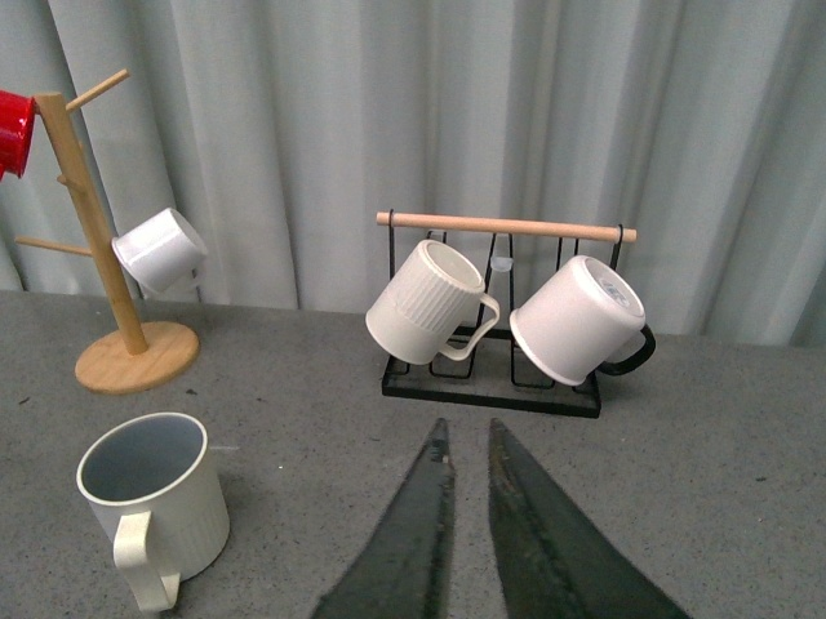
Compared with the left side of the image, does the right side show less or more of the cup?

less

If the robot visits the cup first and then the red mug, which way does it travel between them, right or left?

left

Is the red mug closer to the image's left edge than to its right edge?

yes

